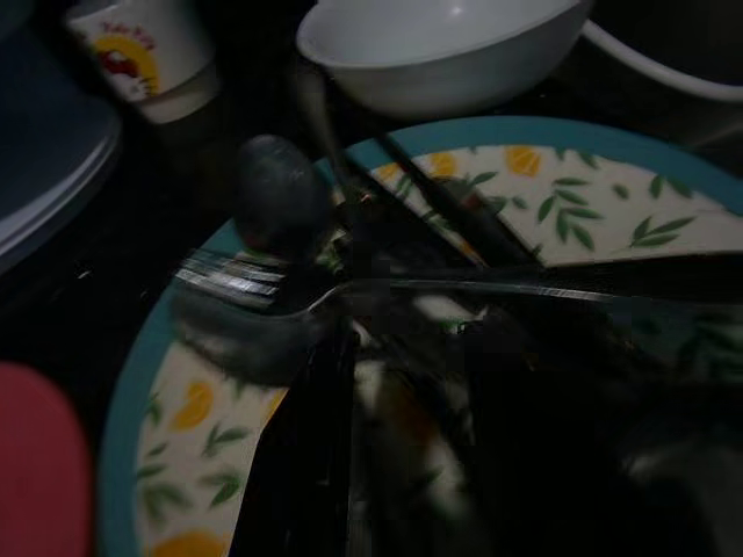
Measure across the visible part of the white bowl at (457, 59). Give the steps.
Physical size ≈ 11.7 cm
Edge pixels: (310, 59), (561, 59)
Size in the image = 561 - 310 = 251 px
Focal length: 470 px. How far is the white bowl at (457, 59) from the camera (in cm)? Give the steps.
Depth = focal length × physical size / size in the image = 470 × 11.7 / 251 = 21.9 cm
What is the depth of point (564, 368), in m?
0.118
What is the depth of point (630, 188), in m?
0.166
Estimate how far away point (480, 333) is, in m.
0.106
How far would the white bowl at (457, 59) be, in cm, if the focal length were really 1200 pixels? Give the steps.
Depth = focal length × physical size / size in the image = 1200 × 11.7 / 251 = 55.9 cm
